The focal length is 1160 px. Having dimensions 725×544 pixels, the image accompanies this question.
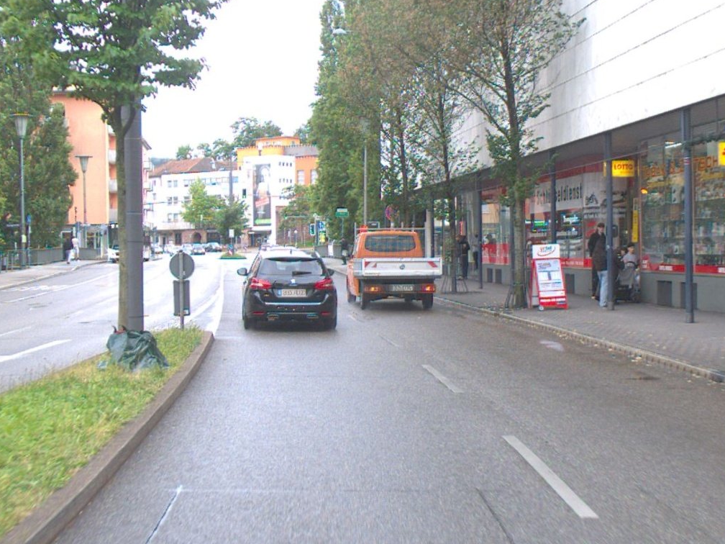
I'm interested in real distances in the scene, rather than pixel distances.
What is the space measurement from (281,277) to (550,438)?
464 inches

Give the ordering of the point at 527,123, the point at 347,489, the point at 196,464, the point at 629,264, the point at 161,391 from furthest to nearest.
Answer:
the point at 527,123
the point at 629,264
the point at 161,391
the point at 196,464
the point at 347,489

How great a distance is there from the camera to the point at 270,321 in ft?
71.2

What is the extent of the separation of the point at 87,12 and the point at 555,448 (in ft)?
24.8

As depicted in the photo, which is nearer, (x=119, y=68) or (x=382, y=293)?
(x=119, y=68)

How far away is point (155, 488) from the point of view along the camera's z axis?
7.52 meters

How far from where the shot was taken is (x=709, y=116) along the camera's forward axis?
23.0 m

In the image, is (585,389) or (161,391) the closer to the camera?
(161,391)

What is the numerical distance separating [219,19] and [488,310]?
1559cm

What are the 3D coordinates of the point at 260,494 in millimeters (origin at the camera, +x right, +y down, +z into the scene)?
(-646, 1342, 7397)

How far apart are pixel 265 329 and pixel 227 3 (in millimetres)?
8901

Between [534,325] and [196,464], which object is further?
[534,325]

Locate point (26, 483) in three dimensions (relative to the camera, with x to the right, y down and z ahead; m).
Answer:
(-2.01, 1.20, 7.01)

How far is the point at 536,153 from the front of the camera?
2822cm

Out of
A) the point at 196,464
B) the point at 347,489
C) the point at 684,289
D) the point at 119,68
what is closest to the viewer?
the point at 347,489

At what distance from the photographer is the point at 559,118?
28.9 meters

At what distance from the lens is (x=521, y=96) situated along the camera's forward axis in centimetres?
3238

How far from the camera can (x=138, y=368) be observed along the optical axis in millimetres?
12996

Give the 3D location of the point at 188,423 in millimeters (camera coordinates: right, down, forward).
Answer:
(-1536, 1273, 10297)

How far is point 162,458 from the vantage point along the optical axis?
8515 mm

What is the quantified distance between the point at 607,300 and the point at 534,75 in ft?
23.6

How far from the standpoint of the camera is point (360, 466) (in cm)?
835

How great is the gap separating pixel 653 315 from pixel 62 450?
55.7ft
